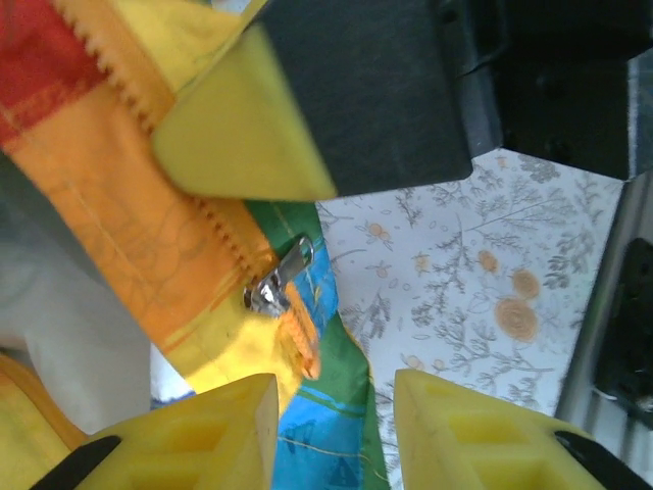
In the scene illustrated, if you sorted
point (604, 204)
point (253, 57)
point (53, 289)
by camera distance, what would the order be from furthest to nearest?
point (604, 204) → point (53, 289) → point (253, 57)

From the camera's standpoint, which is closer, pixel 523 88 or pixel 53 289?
pixel 523 88

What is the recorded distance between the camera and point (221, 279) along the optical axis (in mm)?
106

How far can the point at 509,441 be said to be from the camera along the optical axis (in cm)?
6.6

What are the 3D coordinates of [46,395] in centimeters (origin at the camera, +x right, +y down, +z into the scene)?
(-13.6, 7.2, 18.9)

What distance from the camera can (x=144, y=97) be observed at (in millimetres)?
83

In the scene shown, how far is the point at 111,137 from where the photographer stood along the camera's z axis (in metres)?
0.085

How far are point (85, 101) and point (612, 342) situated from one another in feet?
1.329

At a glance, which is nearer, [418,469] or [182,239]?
[418,469]

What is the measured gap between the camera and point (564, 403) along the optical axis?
29.9 centimetres

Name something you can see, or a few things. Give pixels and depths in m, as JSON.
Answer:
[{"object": "silver zipper slider", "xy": [273, 288], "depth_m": 0.112}, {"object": "orange zipper tape", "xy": [219, 219], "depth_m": 0.100}]

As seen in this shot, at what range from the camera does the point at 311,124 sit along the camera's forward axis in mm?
74

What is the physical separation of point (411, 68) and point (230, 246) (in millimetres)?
62

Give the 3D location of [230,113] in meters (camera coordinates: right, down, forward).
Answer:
(-0.019, -0.025, 0.074)

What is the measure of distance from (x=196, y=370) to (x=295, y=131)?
67mm

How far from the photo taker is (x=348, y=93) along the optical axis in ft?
0.241

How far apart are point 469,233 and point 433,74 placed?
315mm

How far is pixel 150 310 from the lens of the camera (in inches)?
3.77
